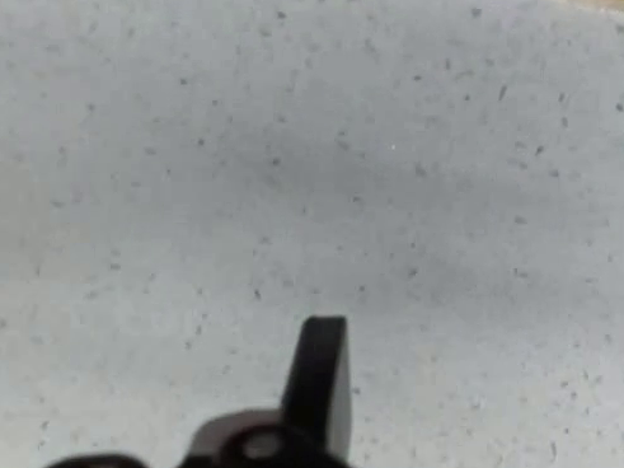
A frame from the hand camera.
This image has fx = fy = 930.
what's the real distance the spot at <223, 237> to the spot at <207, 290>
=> 1.8 cm
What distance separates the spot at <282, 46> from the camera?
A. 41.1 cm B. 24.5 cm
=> B.
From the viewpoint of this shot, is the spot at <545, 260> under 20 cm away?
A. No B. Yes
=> A.
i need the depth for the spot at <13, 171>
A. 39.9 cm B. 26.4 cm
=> B.
